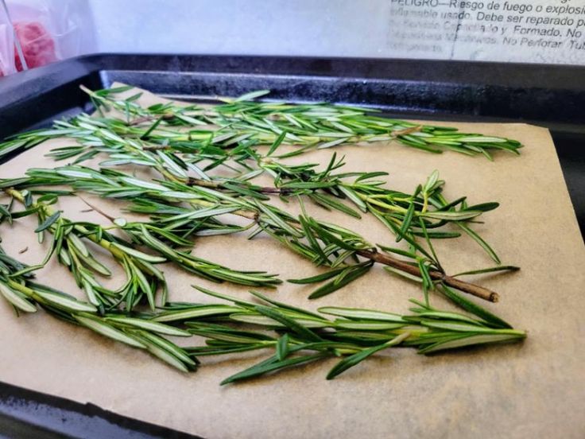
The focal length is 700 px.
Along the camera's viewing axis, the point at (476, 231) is 34.3 cm out.
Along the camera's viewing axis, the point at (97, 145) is 41.9 cm out.
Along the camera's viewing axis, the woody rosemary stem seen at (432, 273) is 31.1 cm out.
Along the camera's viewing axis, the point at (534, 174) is 37.8 cm out.
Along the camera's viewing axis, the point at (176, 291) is 32.4 cm out.
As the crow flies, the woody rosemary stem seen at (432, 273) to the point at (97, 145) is 22.0 cm.
